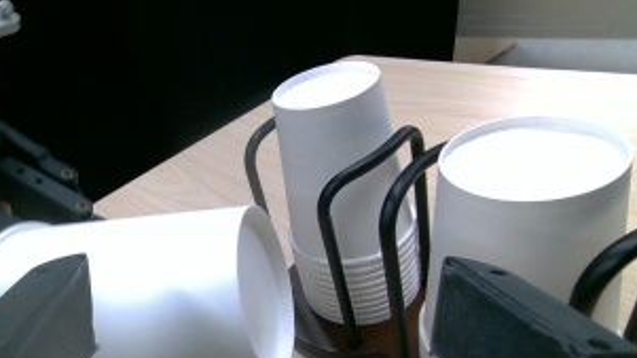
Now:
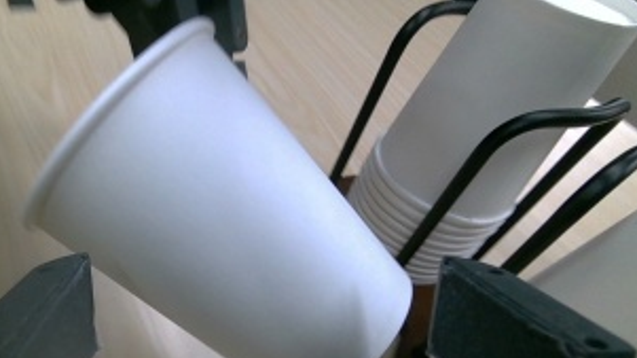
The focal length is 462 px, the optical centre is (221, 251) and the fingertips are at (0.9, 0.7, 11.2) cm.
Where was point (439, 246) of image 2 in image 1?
[360, 287]
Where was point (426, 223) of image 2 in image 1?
[336, 274]
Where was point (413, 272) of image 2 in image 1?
[360, 313]
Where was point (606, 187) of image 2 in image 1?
[395, 204]
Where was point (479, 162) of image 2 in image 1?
[326, 219]
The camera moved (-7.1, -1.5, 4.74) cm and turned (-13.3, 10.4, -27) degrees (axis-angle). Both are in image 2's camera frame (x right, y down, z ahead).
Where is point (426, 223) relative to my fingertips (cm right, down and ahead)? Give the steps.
In image 1: (336, 274)
Lens distortion: small
With the camera's turn undone = (336, 274) rotated by (13.3, -10.4, 27) degrees = (255, 200)
Disparity in x = 255 - 426 = -171 px
Pixels from centre = 255 - 221 = 34 px
Depth = (focal length · move right - pixels from centre · move ahead) / disparity = (462 · (-7.1) - 34 · 4.74) / (-171) = (-3280.2 - 161.16) / (-171) = -3441.36 / (-171) = 20.1 cm
Right of the camera = (x - centre x) · depth / focal length = (426 - 221) · 20.1 / 462 = 8.9 cm
Down from the camera = (y - centre y) · depth / focal length = (223 - 251) · 20.1 / 462 = -1.2 cm
Offset = (right, down, depth) - fingertips = (8.9, -1.2, 20.1) - (0.9, 0.7, 11.2) = (8.0, -1.9, 8.9) cm
Would closing now pinch that exact spot? no
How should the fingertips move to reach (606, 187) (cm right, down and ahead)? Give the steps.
In image 1: (395, 204)
Lens distortion: small
With the camera's turn undone = (395, 204) rotated by (13.3, -10.4, 27) degrees = (338, 166)
Disparity in x = 338 - 606 = -268 px
Pixels from centre = 338 - 221 = 117 px
Depth = (focal length · move right - pixels from centre · move ahead) / disparity = (462 · (-7.1) - 117 · 4.74) / (-268) = (-3280.2 - 554.58) / (-268) = -3834.78 / (-268) = 14.3 cm
Right of the camera ≈ 12.1 cm
Down from the camera ≈ -2.0 cm
Offset = (right, down, depth) - fingertips = (12.1, -2.0, 14.3) - (0.9, 0.7, 11.2) = (11.2, -2.7, 3.1) cm
Would closing now pinch that exact spot? no
